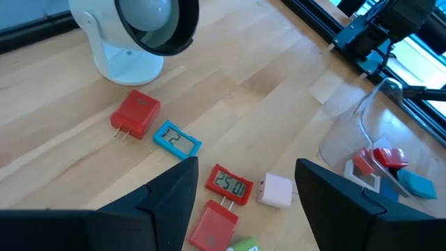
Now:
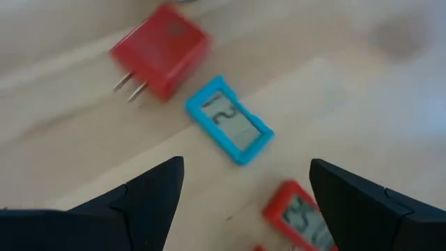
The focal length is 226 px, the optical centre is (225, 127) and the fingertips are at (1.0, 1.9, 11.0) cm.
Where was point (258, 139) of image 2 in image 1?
[194, 147]
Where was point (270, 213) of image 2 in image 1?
[207, 183]
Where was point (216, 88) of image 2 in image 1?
[167, 126]
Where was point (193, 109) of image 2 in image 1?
[157, 139]
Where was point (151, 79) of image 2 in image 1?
[133, 127]
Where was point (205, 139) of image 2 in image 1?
[167, 153]
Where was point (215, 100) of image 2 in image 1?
[168, 132]
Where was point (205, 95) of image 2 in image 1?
[162, 131]
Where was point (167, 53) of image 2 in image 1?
[139, 113]
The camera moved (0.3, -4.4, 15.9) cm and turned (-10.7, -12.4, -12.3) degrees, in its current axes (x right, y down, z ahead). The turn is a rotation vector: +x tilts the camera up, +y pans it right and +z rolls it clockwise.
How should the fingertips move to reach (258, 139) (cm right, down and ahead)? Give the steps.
In image 1: (194, 147)
Lens distortion: small
Without the rotation = (194, 147) rotated by (10.7, 12.4, 12.3) degrees = (244, 103)
Parallax in y = 103 - 139 = -36 px
Pixels from centre = 103 - 127 = -24 px
Depth = (focal length · move down - pixels from centre · move ahead) / parallax = (226 · (-4.4) - (-24) · 15.9) / (-36) = (-994.4 - (-381.6)) / (-36) = -612.8 / (-36) = 17.0 cm
Right of the camera = (x - centre x) · depth / focal length = (258 - 225) · 17.0 / 226 = 2.5 cm
Down from the camera = (y - centre y) · depth / focal length = (139 - 127) · 17.0 / 226 = 0.9 cm
From the fingertips = (right, down, depth) - fingertips = (2.5, 0.9, 17.0) - (1.0, 1.9, 11.0) = (1.5, -1.0, 6.0) cm
Between the fingers? no
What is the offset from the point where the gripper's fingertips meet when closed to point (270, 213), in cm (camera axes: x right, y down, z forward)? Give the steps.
In image 1: (207, 183)
Lens distortion: small
Without the rotation = (207, 183) rotated by (10.7, 12.4, 12.3) degrees = (249, 140)
Parallax in y = 140 - 213 = -73 px
Pixels from centre = 140 - 127 = 13 px
Depth = (focal length · move down - pixels from centre · move ahead) / parallax = (226 · (-4.4) - 13 · 15.9) / (-73) = (-994.4 - 206.7) / (-73) = -1201.1 / (-73) = 16.5 cm
Right of the camera = (x - centre x) · depth / focal length = (270 - 225) · 16.5 / 226 = 3.3 cm
Down from the camera = (y - centre y) · depth / focal length = (213 - 127) · 16.5 / 226 = 6.3 cm
From the fingertips = (right, down, depth) - fingertips = (3.3, 6.3, 16.5) - (1.0, 1.9, 11.0) = (2.3, 4.4, 5.5) cm
Between the fingers? no
